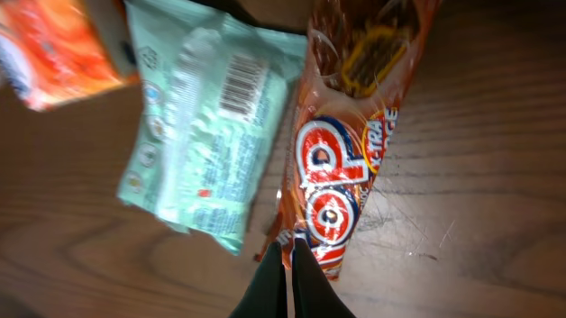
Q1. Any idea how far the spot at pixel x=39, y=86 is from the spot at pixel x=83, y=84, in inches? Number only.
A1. 1.2

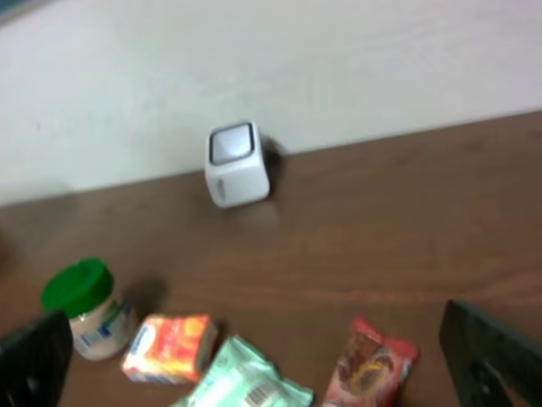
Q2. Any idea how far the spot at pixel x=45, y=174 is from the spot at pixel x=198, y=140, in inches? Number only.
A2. 16.0

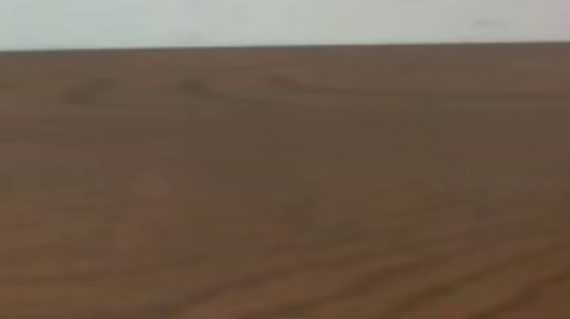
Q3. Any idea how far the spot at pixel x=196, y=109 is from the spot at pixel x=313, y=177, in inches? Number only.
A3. 4.6

